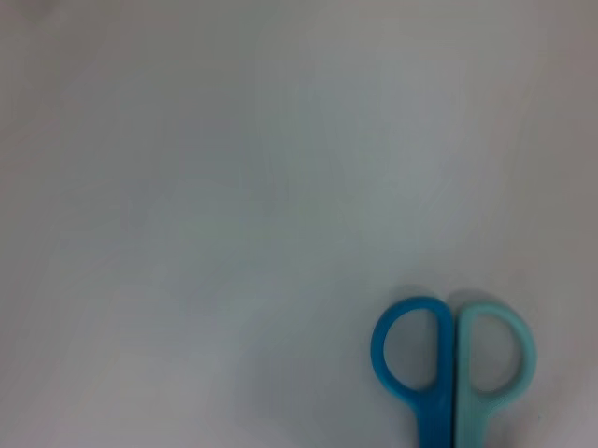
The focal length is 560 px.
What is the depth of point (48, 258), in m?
0.206
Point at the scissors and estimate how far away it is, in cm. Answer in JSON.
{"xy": [449, 401], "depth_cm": 18.7}
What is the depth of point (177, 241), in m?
0.204
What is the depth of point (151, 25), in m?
0.213
